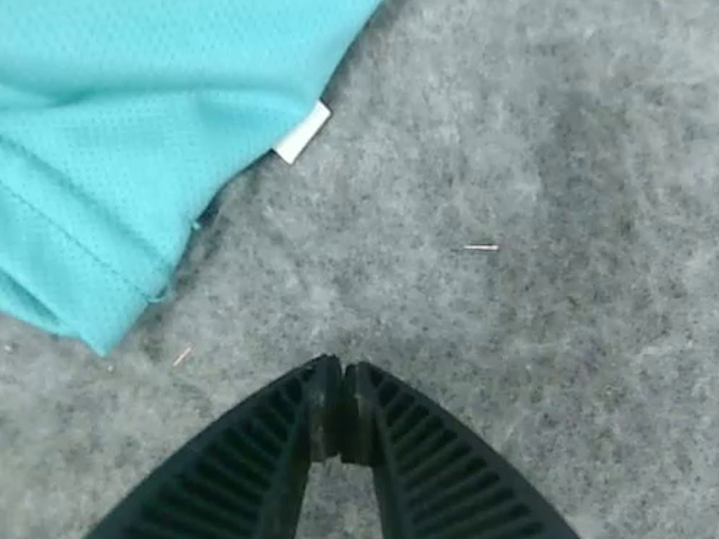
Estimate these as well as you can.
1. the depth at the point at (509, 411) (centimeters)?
14.2 centimeters
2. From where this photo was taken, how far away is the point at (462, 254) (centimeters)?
14.1 centimeters
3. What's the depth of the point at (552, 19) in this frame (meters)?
0.145 meters
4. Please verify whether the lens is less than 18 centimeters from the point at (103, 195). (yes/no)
yes
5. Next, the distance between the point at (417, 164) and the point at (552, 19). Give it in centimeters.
4.5 centimeters
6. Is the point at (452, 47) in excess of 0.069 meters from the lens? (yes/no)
yes
